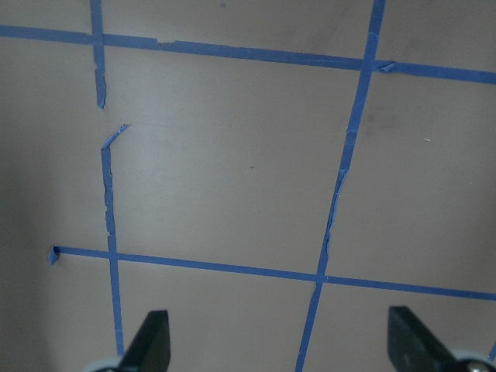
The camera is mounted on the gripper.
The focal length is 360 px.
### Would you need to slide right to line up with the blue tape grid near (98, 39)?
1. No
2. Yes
1

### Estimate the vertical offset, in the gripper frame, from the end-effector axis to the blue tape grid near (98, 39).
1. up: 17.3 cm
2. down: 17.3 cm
1

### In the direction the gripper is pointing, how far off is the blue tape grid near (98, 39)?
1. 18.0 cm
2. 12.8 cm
1

